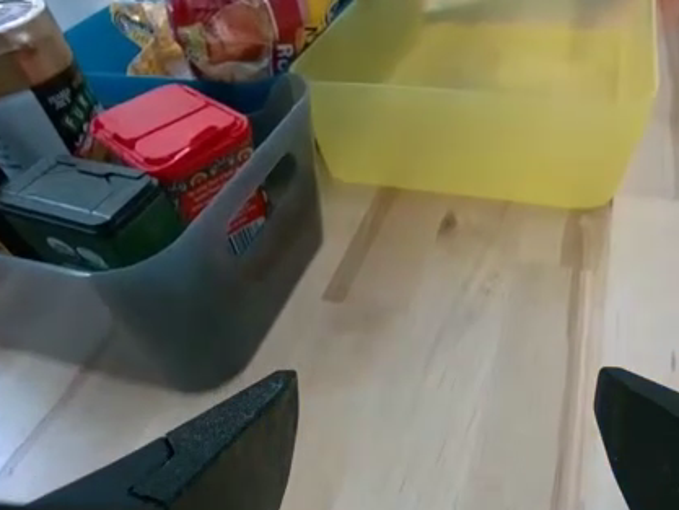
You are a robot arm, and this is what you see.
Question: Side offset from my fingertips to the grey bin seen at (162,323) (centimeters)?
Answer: left 9.7

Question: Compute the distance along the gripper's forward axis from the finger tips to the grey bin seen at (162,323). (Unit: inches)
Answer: 3.1

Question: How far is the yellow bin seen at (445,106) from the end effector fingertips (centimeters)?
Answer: 18.4

